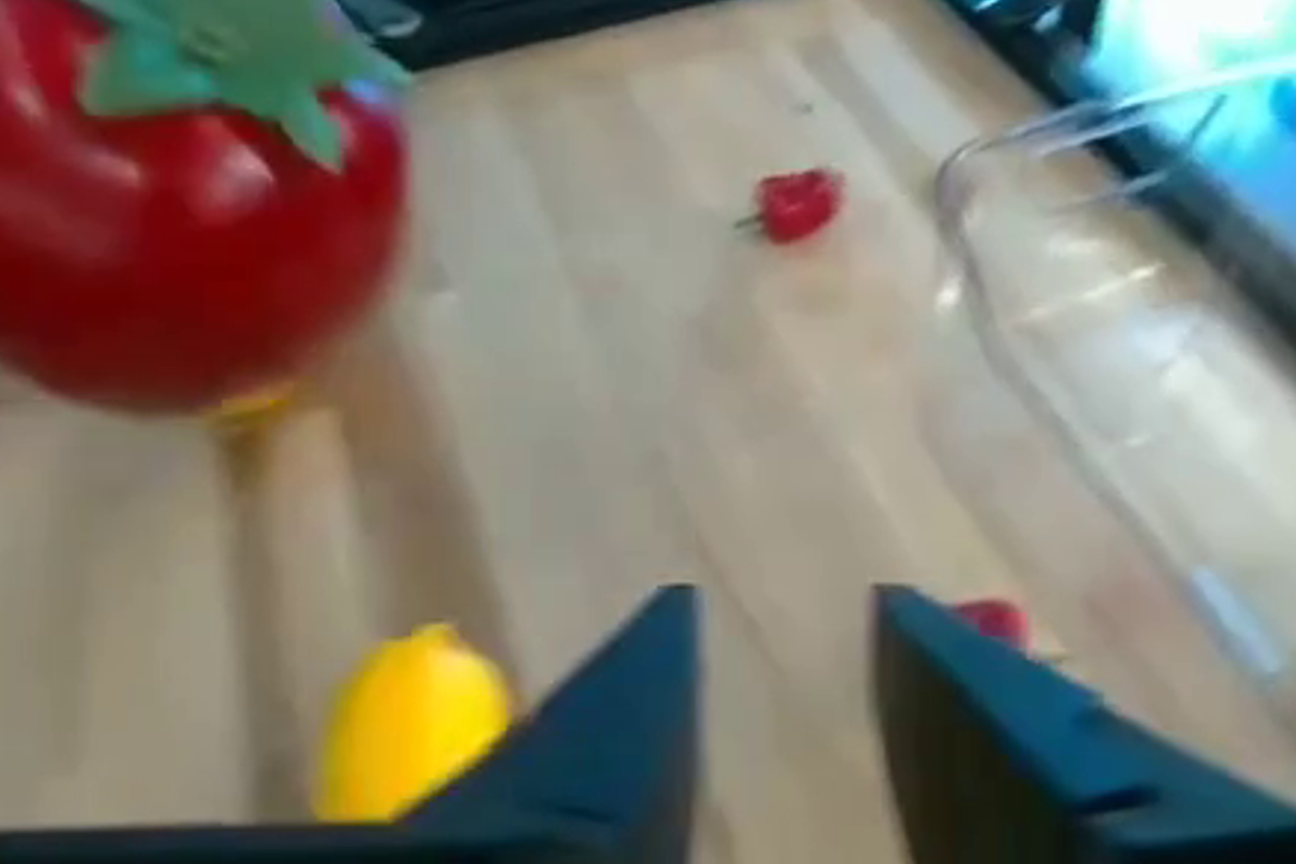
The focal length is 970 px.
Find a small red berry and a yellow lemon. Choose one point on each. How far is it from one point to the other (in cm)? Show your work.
Small red berry: pixel (797, 196), depth ≈ 41.7 cm
Yellow lemon: pixel (421, 714), depth ≈ 25.8 cm
Gap in the image plane ≈ 21.5 cm
Depth gap = 41.7 − 25.8 = 15.9 cm
Total distance = √(gap in the image plane² + depth gap²) = √(21.5² + 15.9²) = 26.7 cm
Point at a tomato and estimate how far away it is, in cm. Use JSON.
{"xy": [146, 250], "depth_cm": 13.5}
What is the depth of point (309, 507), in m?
0.352
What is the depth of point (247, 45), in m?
0.138
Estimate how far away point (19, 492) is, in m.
0.359
